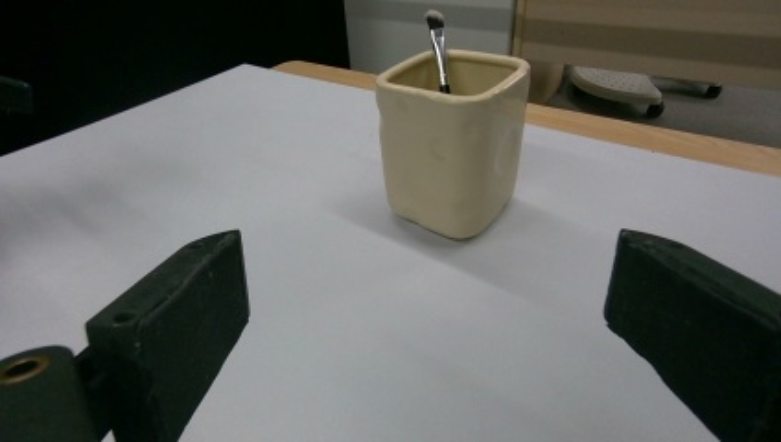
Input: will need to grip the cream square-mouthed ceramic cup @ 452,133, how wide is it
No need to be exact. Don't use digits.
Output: ninety-six millimetres
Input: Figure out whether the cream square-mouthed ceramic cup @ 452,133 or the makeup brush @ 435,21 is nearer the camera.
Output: the cream square-mouthed ceramic cup
